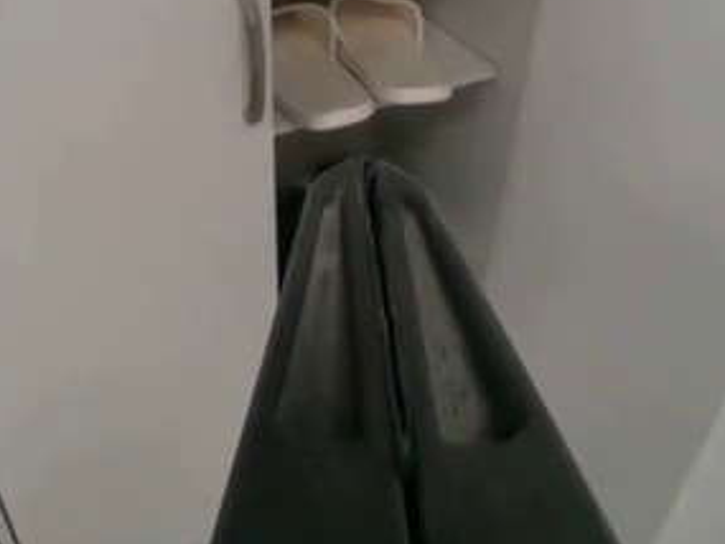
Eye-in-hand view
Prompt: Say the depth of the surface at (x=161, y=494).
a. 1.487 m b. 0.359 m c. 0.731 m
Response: c

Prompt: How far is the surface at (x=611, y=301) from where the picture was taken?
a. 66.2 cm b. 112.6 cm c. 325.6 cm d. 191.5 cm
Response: a

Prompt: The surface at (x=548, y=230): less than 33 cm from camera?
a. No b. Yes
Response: a

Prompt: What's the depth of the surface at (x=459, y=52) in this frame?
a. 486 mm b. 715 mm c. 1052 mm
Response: b

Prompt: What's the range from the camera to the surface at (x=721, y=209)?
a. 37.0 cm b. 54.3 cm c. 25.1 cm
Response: b

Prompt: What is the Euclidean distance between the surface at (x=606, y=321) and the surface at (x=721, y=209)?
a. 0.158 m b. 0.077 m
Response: a

